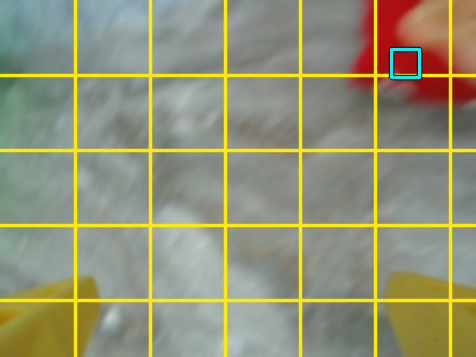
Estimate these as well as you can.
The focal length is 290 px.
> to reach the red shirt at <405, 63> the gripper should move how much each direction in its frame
129 mm to the right, 58 mm up and 170 mm forward in the hand's frame.
